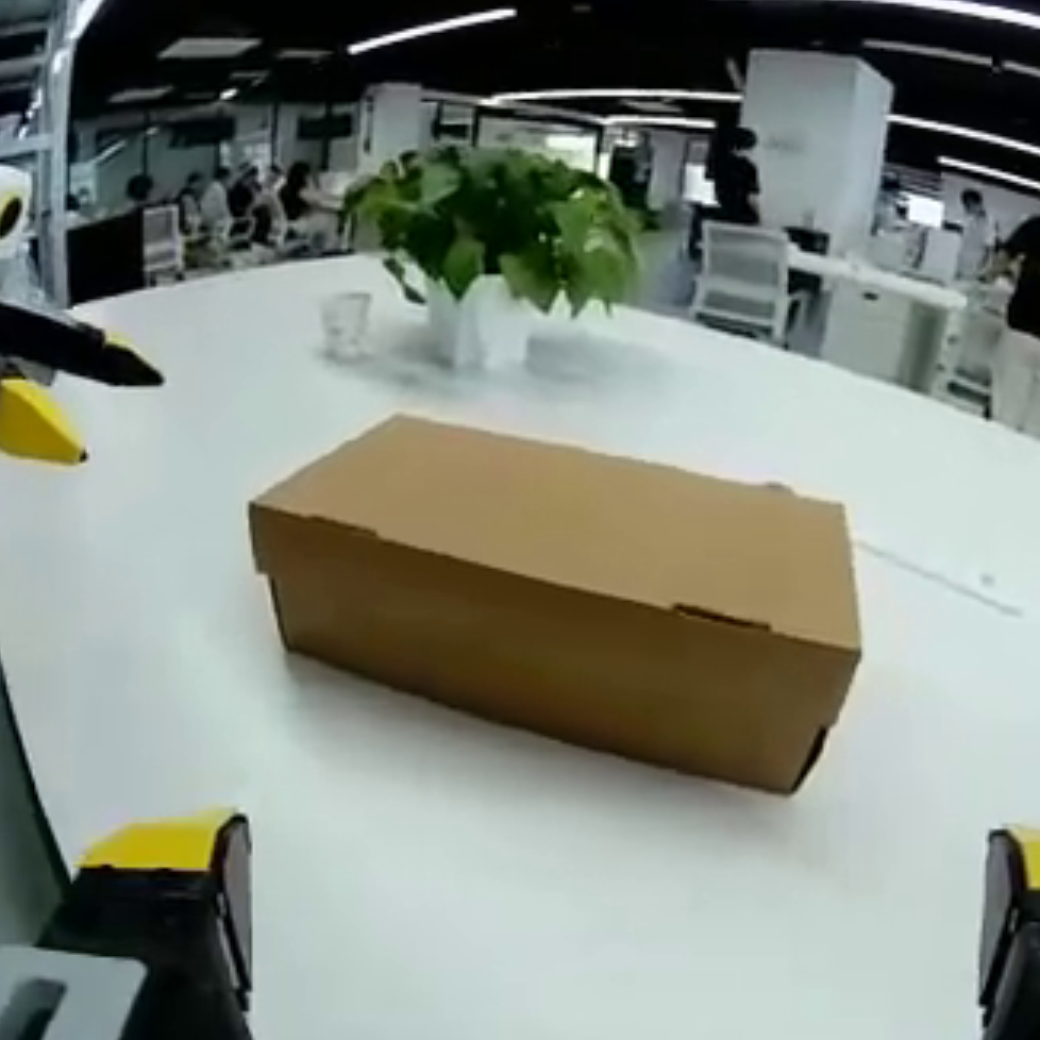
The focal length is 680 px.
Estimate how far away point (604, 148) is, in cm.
560.4
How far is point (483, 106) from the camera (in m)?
5.585
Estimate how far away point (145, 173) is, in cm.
460.3
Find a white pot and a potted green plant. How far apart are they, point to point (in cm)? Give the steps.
White pot: at (480, 330), depth ≈ 82.6 cm
Potted green plant: at (489, 234), depth ≈ 73.2 cm
Gap across the image ≈ 9.6 cm
Depth gap = 82.6 - 73.2 = 9.4 cm
Straight-line distance = √(gap across the image² + depth gap²) = √(9.6² + 9.4²) = 13.4 cm
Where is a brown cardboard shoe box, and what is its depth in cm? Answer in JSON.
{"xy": [636, 610], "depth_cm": 27.4}
